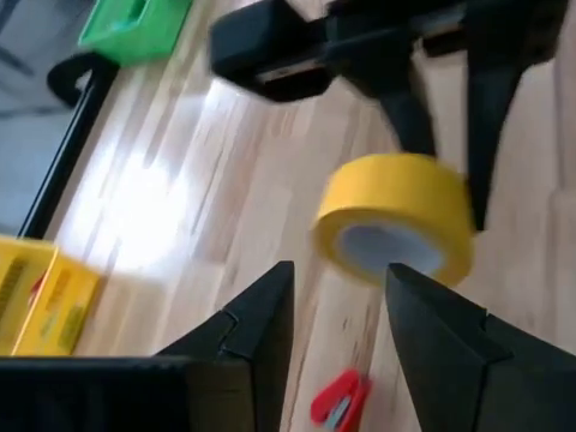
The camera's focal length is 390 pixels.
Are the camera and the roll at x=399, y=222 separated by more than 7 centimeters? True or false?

True

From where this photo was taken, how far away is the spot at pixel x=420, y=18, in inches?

5.8 inches

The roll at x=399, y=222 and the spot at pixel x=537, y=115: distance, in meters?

0.183 meters

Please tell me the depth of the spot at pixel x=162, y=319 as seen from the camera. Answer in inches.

12.9 inches

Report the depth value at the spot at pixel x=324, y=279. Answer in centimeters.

27.1 centimeters

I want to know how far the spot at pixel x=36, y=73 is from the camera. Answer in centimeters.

299.8 centimeters

